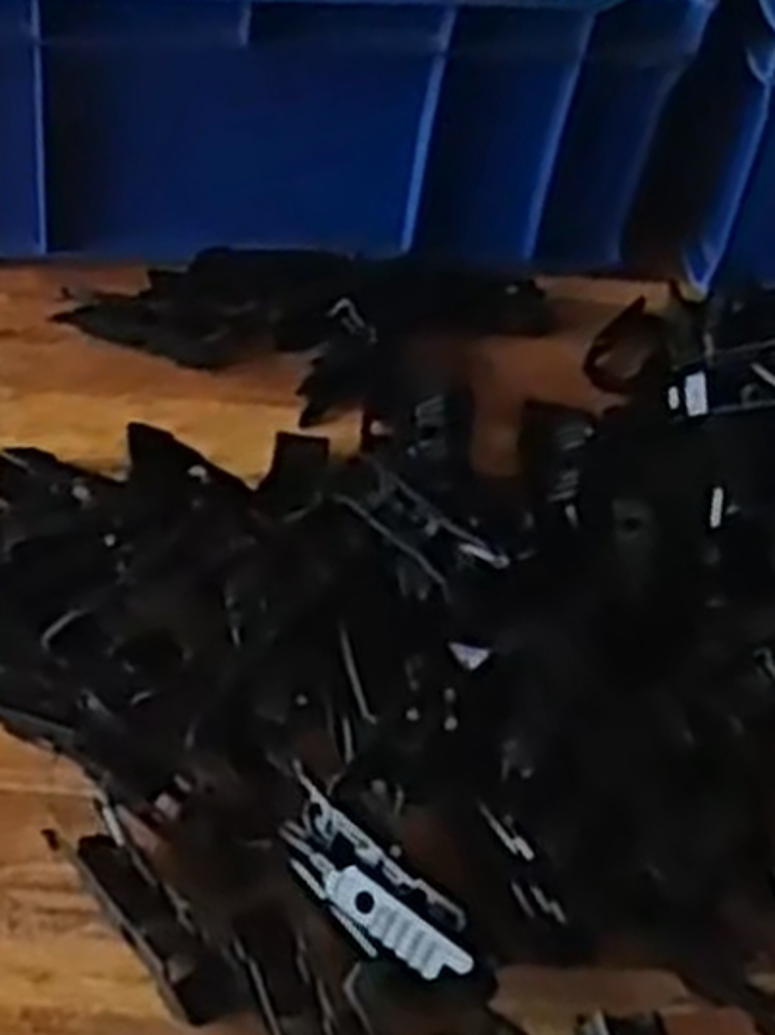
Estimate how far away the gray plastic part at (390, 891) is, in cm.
39.3
